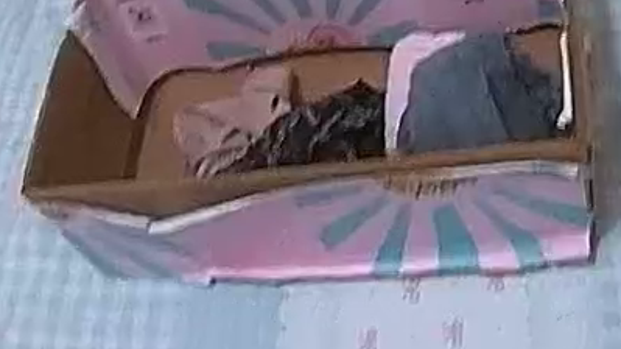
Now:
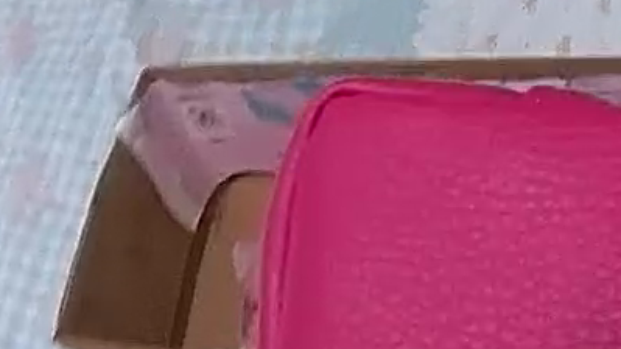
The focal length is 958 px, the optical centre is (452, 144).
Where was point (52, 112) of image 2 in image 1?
out of view
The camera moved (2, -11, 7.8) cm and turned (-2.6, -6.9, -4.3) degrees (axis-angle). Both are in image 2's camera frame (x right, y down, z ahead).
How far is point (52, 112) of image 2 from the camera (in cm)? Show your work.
In image 1: out of view, so can't triangulate
Depth by eye ~ 68.2 cm
